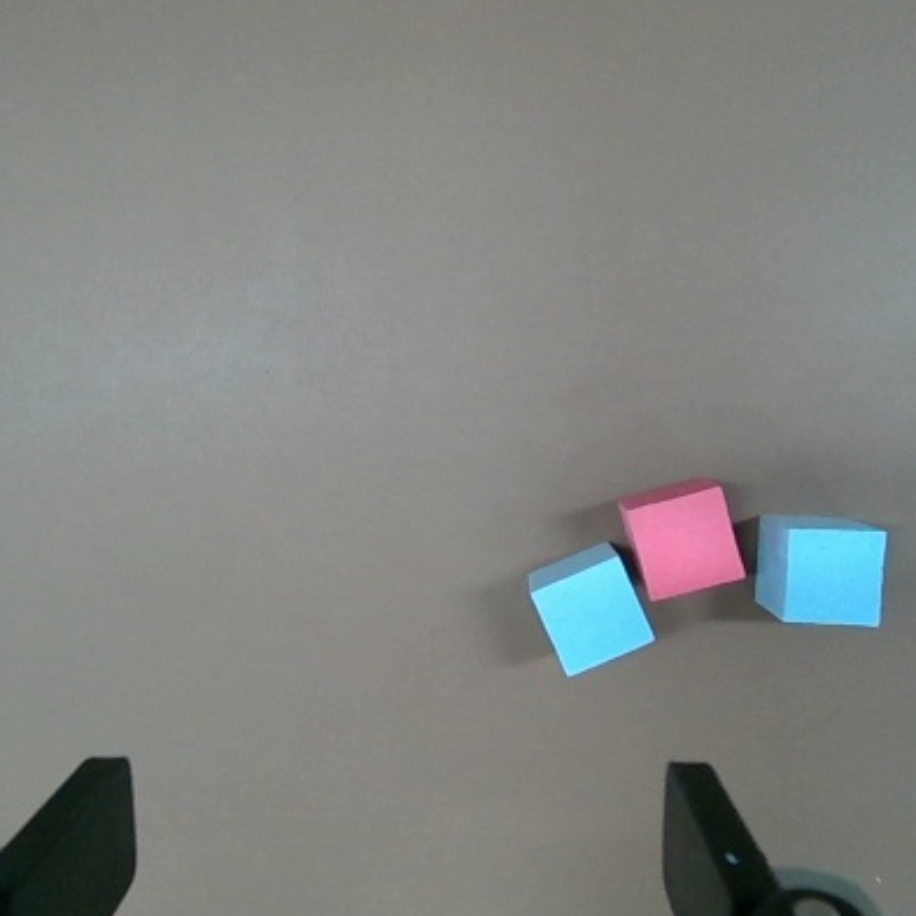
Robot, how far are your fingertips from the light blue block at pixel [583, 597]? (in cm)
41.2
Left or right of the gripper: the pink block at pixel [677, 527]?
right
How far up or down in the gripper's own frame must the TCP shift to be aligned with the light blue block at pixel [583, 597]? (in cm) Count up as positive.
-5.0
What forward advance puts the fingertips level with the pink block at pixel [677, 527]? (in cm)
39.6
